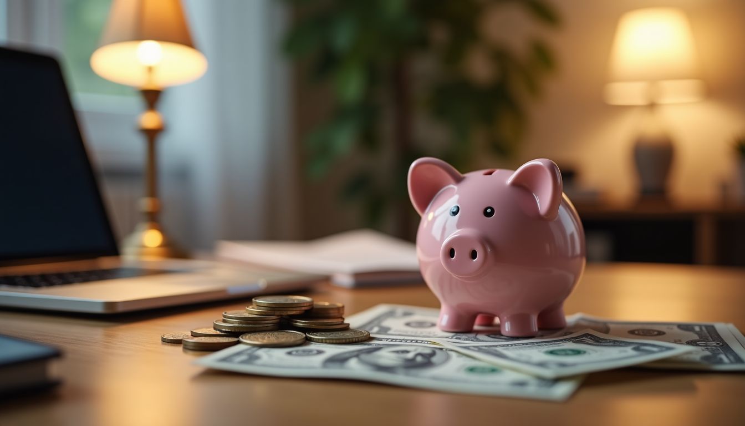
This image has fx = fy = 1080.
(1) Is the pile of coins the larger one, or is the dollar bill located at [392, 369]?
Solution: the dollar bill
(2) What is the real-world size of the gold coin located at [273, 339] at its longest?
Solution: approx. 0.027 m
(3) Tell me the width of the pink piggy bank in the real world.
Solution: approx. 0.071 m
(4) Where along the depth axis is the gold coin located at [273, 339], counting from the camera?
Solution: approx. 0.442 m
